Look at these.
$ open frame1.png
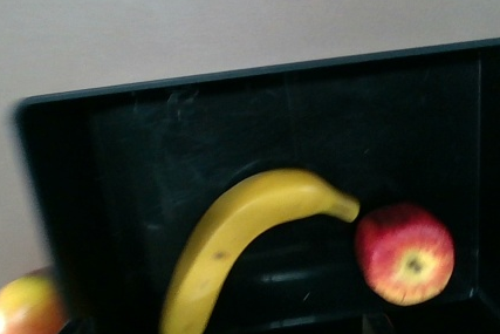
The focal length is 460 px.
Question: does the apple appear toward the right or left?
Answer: Right

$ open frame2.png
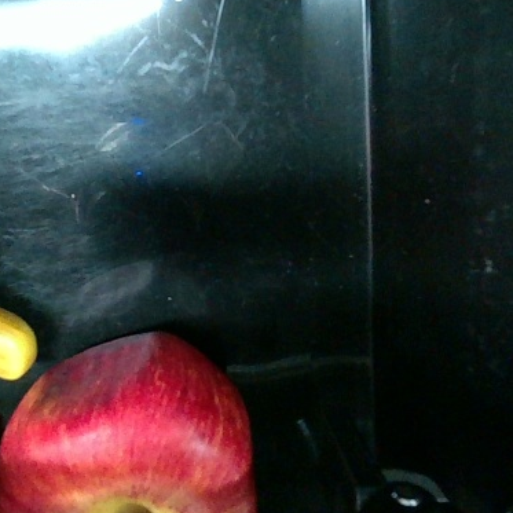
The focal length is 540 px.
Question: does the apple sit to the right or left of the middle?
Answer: Left

